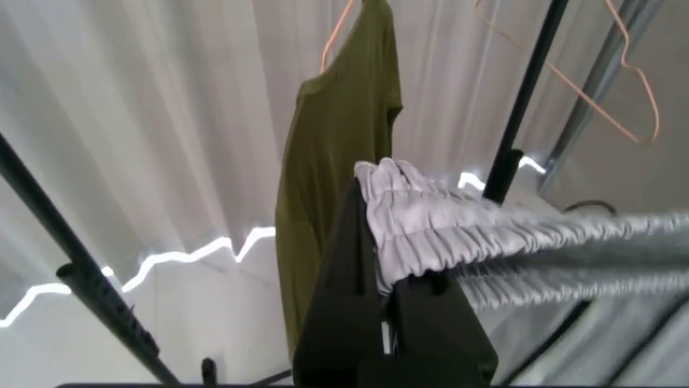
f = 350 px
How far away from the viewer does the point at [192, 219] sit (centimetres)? Roughly 128 centimetres.
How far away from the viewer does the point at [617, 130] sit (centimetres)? Roughly 134 centimetres.
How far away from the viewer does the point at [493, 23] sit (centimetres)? Roughly 121 centimetres.
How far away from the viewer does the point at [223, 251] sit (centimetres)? Roughly 139 centimetres.
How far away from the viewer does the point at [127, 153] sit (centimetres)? Roughly 104 centimetres.
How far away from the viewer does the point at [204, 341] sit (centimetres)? Roughly 113 centimetres.
